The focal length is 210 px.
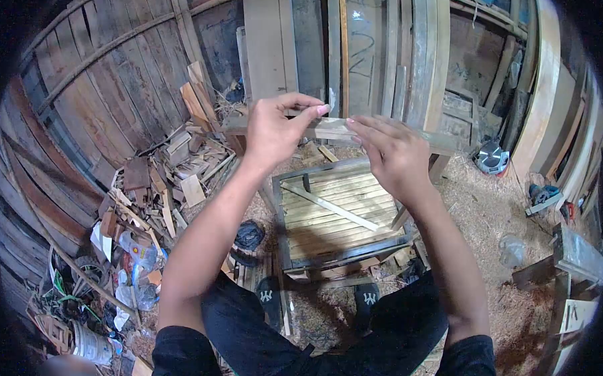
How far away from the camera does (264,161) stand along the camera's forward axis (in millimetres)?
248

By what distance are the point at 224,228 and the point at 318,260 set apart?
0.365 m

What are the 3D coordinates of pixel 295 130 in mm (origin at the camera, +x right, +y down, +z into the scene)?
(-7, -73, 256)

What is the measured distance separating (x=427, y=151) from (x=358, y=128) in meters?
0.103

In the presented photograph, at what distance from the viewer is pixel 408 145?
22.4cm

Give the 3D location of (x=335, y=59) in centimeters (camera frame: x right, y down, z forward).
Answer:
(17.9, -68.6, 92.2)

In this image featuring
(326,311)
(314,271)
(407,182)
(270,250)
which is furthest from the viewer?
(270,250)

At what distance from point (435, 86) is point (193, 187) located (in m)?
1.593

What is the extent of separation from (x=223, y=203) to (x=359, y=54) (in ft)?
3.571

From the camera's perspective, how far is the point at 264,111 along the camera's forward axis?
9.09 inches

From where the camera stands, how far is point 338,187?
670 millimetres

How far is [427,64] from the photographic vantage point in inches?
31.00

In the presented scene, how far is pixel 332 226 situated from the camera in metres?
0.603

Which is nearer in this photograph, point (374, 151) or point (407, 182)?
point (407, 182)

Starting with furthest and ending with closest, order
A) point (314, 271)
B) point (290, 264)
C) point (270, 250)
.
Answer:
point (270, 250) > point (314, 271) > point (290, 264)

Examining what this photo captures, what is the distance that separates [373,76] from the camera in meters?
0.958

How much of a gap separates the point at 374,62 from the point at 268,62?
0.613 meters

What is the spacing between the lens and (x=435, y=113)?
966 millimetres

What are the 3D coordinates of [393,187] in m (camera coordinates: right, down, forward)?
(0.123, -0.002, 0.255)

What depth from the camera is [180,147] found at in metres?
1.237

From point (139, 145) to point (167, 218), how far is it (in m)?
0.723

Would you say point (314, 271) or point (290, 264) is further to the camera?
point (314, 271)
